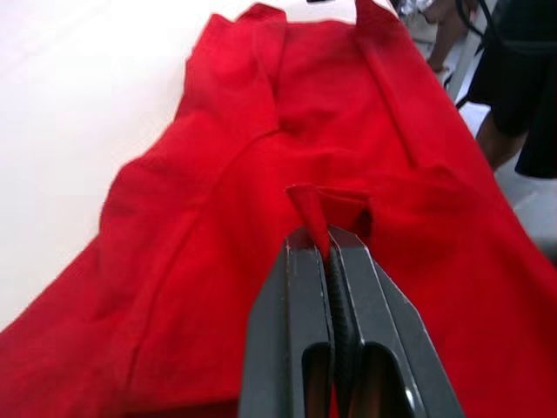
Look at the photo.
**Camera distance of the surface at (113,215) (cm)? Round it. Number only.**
14

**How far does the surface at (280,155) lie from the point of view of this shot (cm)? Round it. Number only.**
17

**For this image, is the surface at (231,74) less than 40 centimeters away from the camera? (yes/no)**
yes

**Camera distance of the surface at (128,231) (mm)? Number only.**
139

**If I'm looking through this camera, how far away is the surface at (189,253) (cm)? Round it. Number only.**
13

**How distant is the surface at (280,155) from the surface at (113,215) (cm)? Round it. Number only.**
8

